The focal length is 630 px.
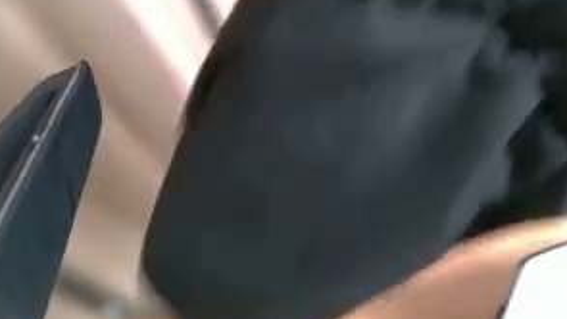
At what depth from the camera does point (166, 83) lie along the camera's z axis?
1.207 m

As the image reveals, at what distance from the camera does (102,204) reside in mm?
1143

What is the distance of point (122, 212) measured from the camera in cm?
122.1

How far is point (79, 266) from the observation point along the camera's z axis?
3.706 ft

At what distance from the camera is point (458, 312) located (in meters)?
1.224

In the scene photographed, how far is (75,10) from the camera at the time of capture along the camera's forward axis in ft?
3.027

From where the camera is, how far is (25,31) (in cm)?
84.6

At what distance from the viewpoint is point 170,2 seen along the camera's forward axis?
1.128m
